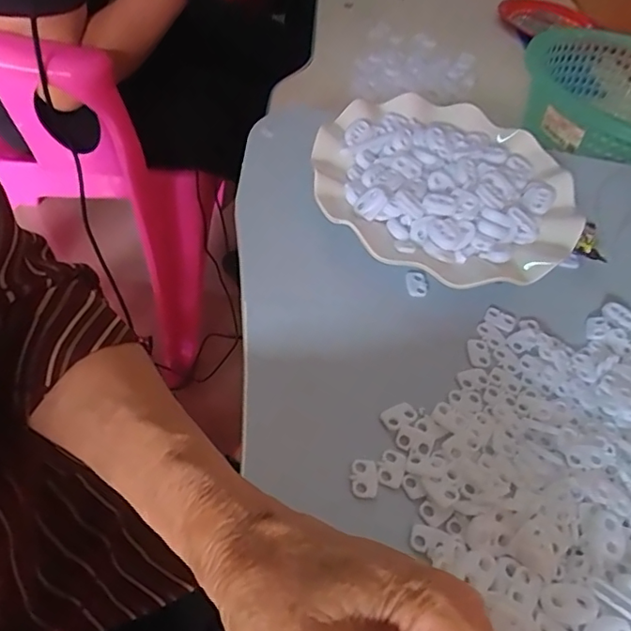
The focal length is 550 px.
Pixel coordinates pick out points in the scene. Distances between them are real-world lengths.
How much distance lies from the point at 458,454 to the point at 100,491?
0.816 feet

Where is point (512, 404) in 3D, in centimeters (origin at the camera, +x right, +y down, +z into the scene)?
(10.5, 4.7, 29.6)

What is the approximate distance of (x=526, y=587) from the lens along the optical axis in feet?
0.764

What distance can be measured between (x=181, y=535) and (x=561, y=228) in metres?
0.296

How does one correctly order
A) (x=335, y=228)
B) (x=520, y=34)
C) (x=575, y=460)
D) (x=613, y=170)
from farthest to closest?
(x=520, y=34)
(x=613, y=170)
(x=335, y=228)
(x=575, y=460)

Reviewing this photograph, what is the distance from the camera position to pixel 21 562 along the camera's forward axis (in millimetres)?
313

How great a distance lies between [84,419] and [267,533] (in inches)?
4.56

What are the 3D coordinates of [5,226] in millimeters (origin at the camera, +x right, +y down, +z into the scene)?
(-150, -43, 269)

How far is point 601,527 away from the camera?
0.251 metres

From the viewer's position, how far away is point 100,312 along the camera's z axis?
29.8 centimetres

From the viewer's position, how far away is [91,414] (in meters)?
0.248

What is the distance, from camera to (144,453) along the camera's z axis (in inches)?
8.93

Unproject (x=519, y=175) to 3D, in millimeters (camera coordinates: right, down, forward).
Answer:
(141, -97, 384)

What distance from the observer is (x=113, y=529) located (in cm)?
37.6

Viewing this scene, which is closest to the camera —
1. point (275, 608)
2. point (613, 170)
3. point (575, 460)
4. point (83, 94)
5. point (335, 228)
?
point (275, 608)

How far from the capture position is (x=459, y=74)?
0.660 meters

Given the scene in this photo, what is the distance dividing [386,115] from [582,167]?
0.169 m

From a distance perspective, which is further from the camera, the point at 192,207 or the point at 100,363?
the point at 192,207

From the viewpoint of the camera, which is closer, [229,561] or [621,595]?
[229,561]

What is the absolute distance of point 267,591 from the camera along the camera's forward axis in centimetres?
16.0

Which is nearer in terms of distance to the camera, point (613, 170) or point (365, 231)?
point (365, 231)

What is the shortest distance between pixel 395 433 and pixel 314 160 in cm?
19.3

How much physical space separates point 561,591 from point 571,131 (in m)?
0.399
